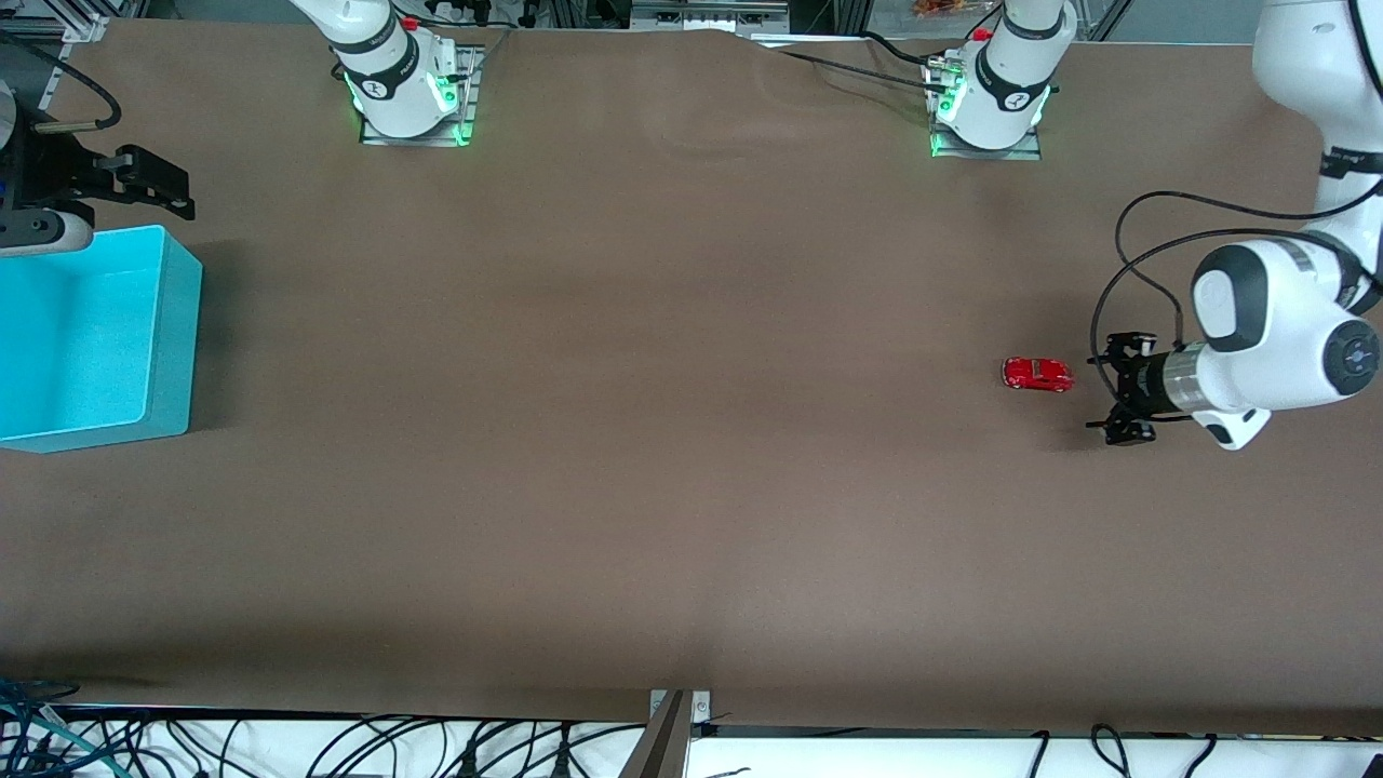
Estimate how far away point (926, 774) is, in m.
0.941
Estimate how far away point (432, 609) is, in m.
1.000
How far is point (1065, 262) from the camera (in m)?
1.171
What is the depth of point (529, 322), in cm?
114.5
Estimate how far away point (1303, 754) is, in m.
0.955
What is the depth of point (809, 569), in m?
1.020
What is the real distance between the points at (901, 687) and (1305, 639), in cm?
58.1
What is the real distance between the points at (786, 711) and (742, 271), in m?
0.670
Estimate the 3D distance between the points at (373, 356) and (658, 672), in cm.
66.1
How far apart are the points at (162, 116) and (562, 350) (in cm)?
88.4
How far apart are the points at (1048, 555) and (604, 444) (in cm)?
67.3
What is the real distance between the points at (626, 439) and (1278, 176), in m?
1.221
